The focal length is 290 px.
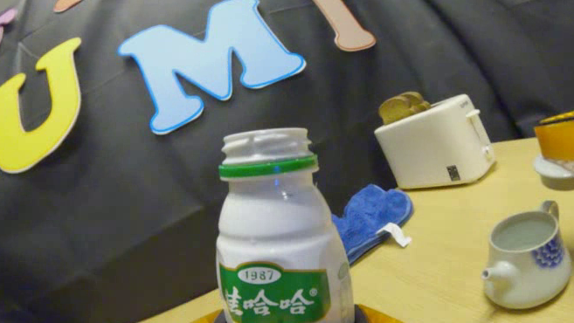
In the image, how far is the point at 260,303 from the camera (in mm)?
83

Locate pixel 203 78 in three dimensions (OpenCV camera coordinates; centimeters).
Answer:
(-16.0, -18.7, 50.5)

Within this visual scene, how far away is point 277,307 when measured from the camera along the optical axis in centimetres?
8.2

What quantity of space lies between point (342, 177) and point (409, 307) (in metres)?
0.356

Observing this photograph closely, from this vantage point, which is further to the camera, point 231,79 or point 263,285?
point 231,79

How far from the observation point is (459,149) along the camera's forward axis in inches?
16.87

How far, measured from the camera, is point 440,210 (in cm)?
40.9

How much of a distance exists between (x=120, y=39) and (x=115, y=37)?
0.016 m

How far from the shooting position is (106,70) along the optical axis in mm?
456

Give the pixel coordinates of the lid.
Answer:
(563,172)

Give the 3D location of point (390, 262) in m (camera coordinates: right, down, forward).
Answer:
(0.139, 0.150, 0.332)

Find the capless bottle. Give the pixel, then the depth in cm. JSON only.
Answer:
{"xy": [284, 280], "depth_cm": 8.2}

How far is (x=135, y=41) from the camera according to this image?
474mm

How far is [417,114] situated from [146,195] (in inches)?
20.65

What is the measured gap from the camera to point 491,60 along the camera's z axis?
0.588 m

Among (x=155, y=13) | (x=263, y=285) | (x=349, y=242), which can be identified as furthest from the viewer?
(x=155, y=13)

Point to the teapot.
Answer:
(529, 264)

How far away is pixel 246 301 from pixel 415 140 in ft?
1.617

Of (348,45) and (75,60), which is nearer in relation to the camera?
(75,60)

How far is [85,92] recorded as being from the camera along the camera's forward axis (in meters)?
0.440
